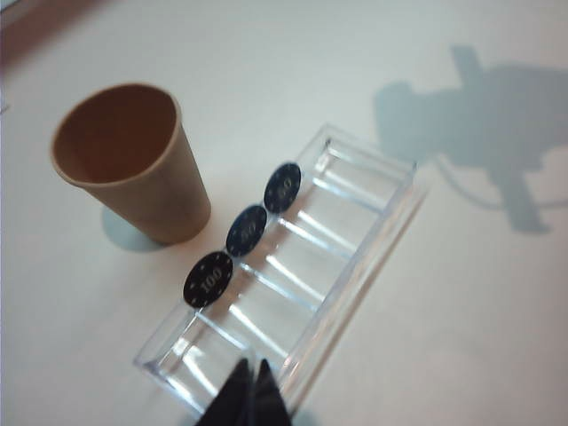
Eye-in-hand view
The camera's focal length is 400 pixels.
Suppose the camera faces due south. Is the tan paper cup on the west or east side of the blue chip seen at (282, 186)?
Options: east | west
east
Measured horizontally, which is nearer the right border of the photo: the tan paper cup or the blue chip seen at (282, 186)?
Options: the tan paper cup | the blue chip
the blue chip
